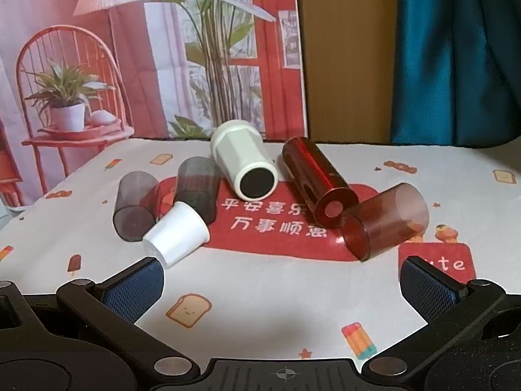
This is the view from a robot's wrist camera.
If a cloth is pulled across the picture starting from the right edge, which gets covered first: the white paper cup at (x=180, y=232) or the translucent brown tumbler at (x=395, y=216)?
the translucent brown tumbler
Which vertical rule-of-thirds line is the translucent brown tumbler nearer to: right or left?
right
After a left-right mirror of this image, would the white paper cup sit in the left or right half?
right
